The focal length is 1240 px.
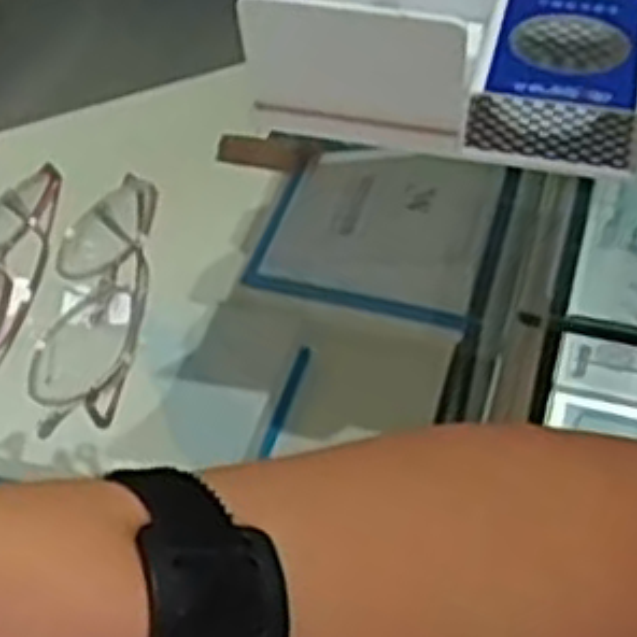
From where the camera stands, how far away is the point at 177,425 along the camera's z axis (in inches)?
27.76

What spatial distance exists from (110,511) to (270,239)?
1.844ft

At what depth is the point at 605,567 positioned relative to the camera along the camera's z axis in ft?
1.124

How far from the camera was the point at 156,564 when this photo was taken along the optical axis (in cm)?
28.6

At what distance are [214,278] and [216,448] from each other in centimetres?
18.3

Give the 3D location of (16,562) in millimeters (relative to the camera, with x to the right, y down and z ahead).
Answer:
(-66, 53, 266)

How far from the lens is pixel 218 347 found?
29.33 inches

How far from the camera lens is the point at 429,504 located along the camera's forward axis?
0.337 meters

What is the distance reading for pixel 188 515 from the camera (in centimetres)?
30.1

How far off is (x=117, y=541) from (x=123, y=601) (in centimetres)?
1.5

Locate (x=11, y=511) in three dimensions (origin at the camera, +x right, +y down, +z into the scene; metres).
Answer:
(-0.069, 0.043, 0.273)

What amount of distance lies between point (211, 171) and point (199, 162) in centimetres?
1.2

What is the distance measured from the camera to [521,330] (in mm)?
514

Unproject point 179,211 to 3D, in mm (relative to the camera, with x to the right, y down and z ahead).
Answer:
(-107, -82, 947)

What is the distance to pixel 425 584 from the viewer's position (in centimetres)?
32.5

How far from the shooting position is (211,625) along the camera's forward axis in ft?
0.941

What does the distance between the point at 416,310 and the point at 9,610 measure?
0.585 metres
